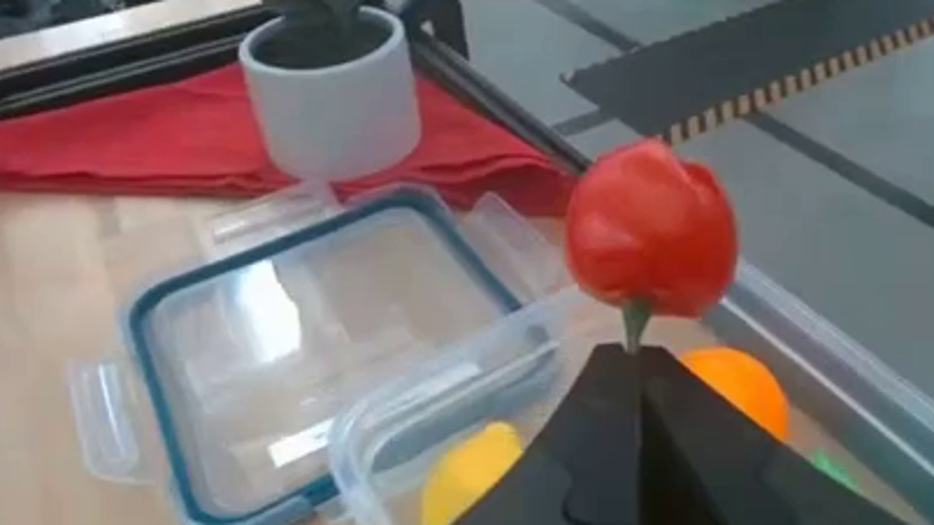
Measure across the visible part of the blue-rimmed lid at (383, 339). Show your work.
Physical span ≈ 16.8 cm
Endpoints: (161, 426), (509, 291)
Span in pixels = √((509 - 161)² + (426 - 291)²) = 373 px
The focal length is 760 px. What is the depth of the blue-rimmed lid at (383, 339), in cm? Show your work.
Depth = focal length × physical span / span in pixels = 760 × 16.8 / 373 = 34.2 cm
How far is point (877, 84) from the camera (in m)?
2.242
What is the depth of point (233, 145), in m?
0.499
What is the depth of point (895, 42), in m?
2.436
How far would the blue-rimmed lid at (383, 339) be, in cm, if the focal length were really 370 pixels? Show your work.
Depth = focal length × physical span / span in pixels = 370 × 16.8 / 373 = 16.7 cm
